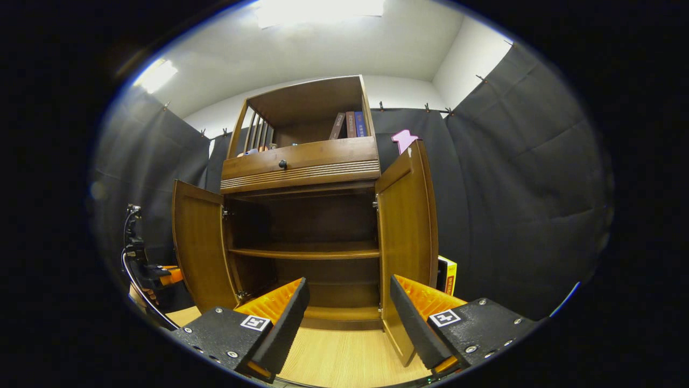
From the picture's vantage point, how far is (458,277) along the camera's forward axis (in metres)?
0.877

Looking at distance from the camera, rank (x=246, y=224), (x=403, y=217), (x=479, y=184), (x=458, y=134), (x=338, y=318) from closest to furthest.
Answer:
(x=403, y=217), (x=338, y=318), (x=246, y=224), (x=479, y=184), (x=458, y=134)

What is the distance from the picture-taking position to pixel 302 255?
53.9 cm

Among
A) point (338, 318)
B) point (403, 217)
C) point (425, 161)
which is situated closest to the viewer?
point (425, 161)

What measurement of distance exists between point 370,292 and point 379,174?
70.0 centimetres

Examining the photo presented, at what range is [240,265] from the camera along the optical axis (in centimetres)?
60.3

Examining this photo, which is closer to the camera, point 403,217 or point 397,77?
point 403,217

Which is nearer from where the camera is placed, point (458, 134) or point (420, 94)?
point (458, 134)

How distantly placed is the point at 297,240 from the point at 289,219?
0.454ft

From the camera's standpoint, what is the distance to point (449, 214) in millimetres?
971

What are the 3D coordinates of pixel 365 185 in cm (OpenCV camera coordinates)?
(6.0, -4.3, 51.2)

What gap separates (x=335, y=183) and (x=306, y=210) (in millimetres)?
478

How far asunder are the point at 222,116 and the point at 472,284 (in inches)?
141.35

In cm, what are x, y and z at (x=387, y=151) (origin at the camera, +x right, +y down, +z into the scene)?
(27.8, -35.4, 109.2)

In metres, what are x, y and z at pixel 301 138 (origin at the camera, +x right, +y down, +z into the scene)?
(-0.278, -0.419, 0.997)

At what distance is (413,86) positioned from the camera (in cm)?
194.5

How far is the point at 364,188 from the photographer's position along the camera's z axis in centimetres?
54.0

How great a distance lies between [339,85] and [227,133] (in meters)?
1.053

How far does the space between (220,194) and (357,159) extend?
0.530m

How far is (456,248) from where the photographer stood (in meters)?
0.921

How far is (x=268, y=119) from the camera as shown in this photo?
35.95 inches

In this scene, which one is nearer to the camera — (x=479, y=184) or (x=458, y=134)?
(x=479, y=184)

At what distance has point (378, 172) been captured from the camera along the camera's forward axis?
1.616 feet
